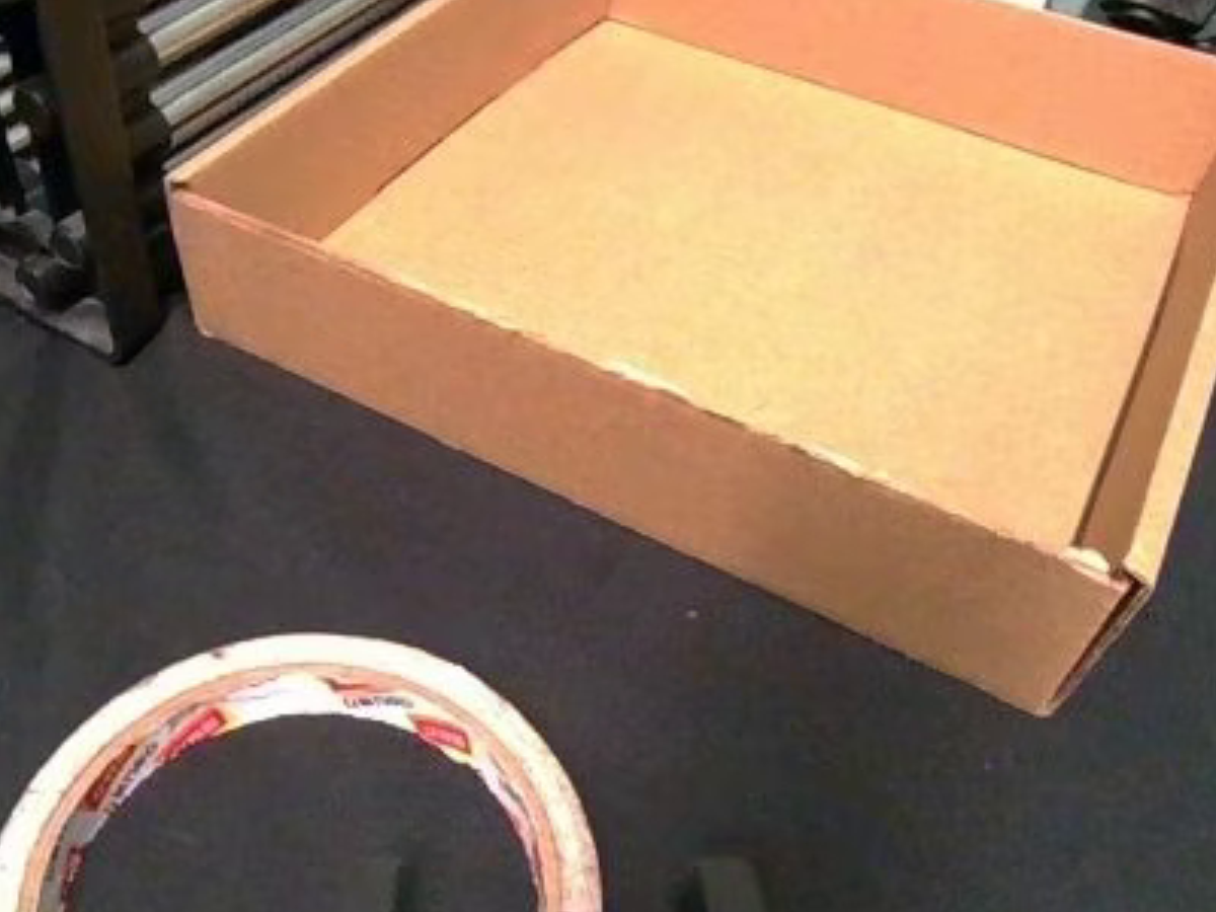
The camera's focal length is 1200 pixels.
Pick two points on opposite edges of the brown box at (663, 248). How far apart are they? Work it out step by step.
True span ≈ 20.3 cm
Opposite edges: (245, 126), (1205, 407)
Span in the image = √((1205 − 245)² + (407 − 126)²) = 1000 px
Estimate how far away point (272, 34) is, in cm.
27.5
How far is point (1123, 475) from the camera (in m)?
0.235
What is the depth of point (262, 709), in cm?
20.9
